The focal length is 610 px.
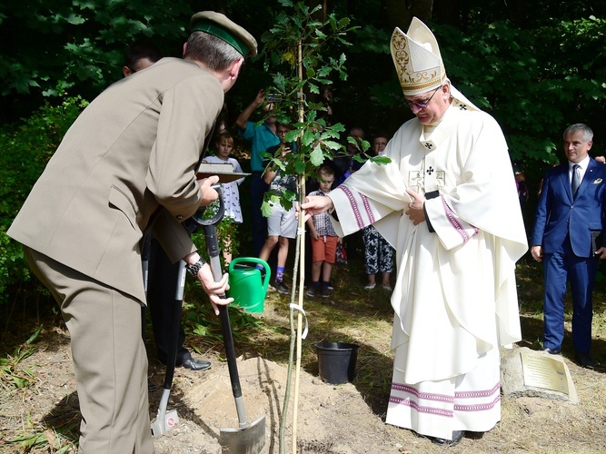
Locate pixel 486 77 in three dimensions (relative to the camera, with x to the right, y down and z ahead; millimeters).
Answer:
(2530, -2060, 8418)

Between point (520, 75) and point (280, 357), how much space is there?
18.5 feet

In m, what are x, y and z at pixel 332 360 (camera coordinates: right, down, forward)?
(0.23, 1.04, 4.78)

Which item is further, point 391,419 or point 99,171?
point 391,419

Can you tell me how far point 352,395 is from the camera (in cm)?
471

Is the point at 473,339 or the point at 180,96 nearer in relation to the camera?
the point at 180,96

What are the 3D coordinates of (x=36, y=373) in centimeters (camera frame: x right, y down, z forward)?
(-194, 107, 450)

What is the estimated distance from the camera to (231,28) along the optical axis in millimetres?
2700

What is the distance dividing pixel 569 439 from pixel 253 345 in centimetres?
275

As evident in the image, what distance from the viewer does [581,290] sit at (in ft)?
20.2

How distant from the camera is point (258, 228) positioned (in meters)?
8.40

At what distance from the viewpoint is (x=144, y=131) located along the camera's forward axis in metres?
2.50

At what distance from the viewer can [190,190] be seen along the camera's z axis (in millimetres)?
2493

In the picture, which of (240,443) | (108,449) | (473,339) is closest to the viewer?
(108,449)

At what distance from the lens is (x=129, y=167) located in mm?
2489

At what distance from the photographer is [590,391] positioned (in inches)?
211

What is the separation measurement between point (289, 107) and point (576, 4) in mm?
10878

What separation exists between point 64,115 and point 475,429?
396 centimetres

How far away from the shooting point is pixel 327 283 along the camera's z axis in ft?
27.5

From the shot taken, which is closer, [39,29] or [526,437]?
[526,437]

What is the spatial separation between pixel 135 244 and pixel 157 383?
90.6 inches

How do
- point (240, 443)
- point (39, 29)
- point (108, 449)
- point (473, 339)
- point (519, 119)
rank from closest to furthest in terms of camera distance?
point (108, 449) → point (240, 443) → point (473, 339) → point (39, 29) → point (519, 119)

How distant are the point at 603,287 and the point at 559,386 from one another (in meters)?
5.43
